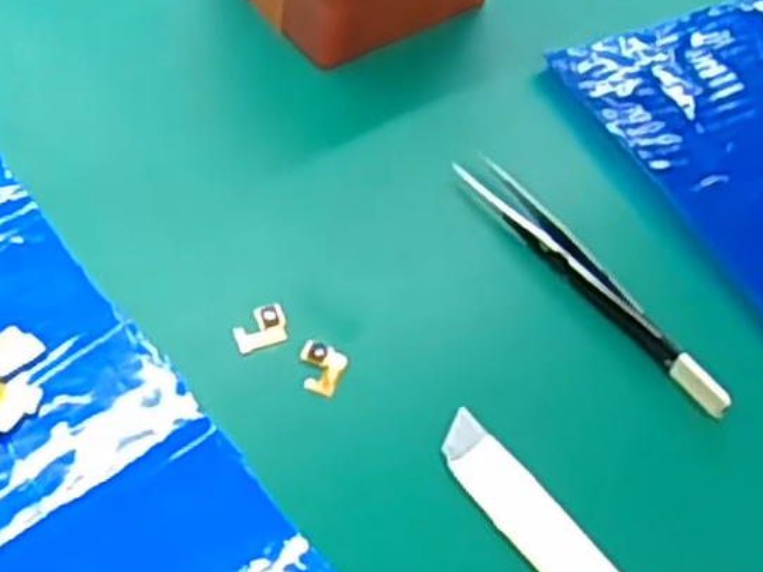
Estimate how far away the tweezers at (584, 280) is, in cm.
37.2
